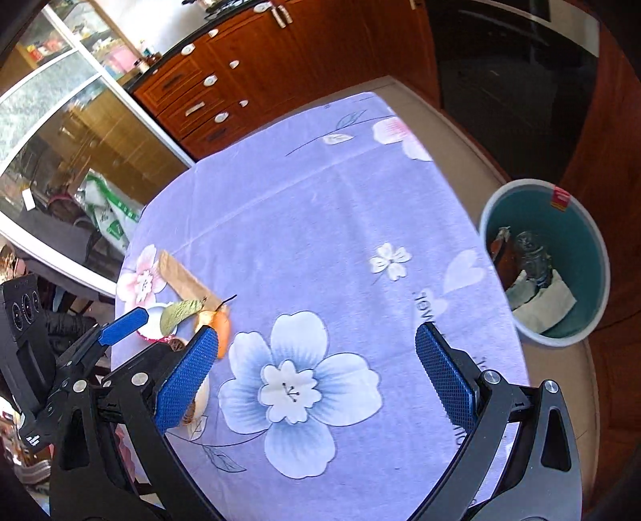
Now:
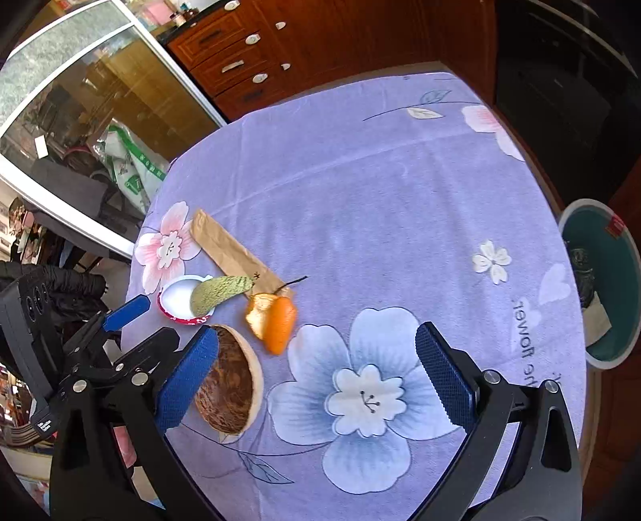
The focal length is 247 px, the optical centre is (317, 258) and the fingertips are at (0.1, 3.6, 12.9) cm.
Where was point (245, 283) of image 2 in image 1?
[196, 305]
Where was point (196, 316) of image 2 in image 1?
[164, 335]
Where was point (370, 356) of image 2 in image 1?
[287, 353]
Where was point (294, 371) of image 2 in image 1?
[234, 371]
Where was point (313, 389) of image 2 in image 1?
[248, 384]
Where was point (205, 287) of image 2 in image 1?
[168, 311]
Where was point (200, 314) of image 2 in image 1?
[166, 334]
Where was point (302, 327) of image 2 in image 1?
[237, 335]
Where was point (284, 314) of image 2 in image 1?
[222, 326]
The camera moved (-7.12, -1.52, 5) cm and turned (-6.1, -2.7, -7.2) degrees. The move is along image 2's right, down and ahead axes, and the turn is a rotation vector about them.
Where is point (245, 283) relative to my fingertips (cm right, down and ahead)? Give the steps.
Same point in image 1: (196, 305)
Lens distortion: too large to triangulate
Depth ≈ 24.3 cm
Right of the camera ≈ -7.3 cm
Down from the camera ≈ 2.6 cm
Offset = (right, down, depth) - fingertips = (-7.3, 2.6, 24.3) - (0.1, 3.6, 12.9) = (-7.4, -1.0, 11.4) cm
If I closed now, would that point be between the fingertips? no
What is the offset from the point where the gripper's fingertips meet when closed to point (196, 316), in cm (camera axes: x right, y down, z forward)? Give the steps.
Same point in image 1: (164, 335)
Lens distortion: too large to triangulate
Depth ≈ 24.8 cm
Right of the camera ≈ -13.6 cm
Down from the camera ≈ 6.5 cm
Offset = (right, down, depth) - fingertips = (-13.6, 6.5, 24.8) - (0.1, 3.6, 12.9) = (-13.7, 2.9, 11.9) cm
If I closed now, would that point be between the fingertips? no
